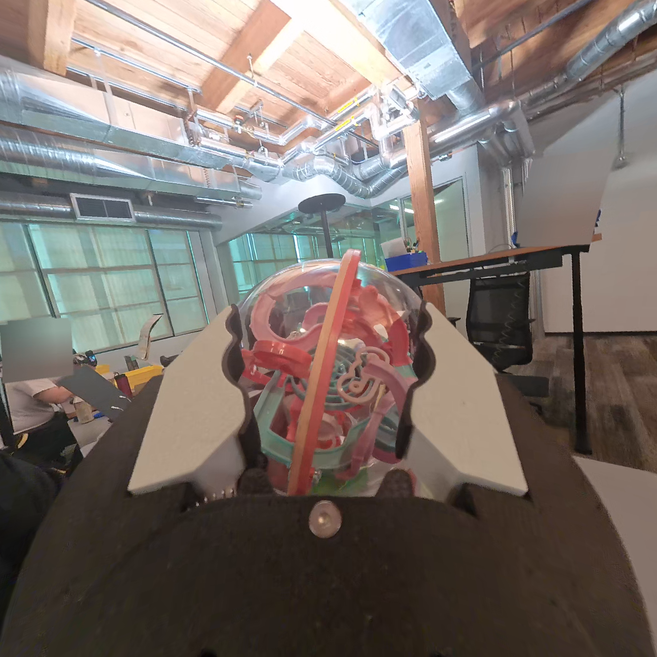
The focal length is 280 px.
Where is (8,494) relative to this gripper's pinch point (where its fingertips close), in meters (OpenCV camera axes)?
(-0.334, 0.188, 0.135)

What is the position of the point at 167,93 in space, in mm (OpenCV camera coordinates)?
(-1687, -2457, 2883)

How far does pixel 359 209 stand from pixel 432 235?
213.8 centimetres

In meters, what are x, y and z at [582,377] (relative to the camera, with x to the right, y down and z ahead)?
(1.600, 0.308, 1.738)

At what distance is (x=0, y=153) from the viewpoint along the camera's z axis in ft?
7.761

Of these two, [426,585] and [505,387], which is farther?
[505,387]

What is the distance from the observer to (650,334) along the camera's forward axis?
338.5 centimetres

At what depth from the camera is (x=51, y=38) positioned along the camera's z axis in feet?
6.198

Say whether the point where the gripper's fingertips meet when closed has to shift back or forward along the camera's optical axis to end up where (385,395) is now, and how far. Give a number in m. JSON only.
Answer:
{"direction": "back", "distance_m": 0.021}

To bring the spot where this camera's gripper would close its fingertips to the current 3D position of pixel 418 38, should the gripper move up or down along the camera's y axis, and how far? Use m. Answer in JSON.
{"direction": "up", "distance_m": 1.773}

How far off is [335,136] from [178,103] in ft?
5.751

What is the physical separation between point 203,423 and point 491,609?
6.6 centimetres

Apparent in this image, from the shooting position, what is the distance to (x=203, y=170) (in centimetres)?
364.9

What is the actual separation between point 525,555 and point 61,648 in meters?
0.071

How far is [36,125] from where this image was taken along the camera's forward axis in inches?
85.77

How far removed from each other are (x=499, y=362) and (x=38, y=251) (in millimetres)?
6019

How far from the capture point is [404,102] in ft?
7.544

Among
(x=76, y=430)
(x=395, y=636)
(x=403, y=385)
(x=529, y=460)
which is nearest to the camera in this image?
(x=395, y=636)

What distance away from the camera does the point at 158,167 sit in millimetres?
3241

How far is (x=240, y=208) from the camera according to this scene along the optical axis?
486.8 cm

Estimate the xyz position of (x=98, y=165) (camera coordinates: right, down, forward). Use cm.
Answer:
(-235.7, -166.8, 281.9)

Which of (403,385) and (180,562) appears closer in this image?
(180,562)

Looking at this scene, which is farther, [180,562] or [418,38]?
[418,38]

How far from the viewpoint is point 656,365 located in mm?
2579

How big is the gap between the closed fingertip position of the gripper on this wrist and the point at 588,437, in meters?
2.383

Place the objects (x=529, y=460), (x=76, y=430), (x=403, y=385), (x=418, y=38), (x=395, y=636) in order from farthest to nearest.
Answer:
(x=418, y=38) > (x=76, y=430) > (x=403, y=385) > (x=529, y=460) > (x=395, y=636)

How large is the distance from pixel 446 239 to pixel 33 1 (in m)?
4.432
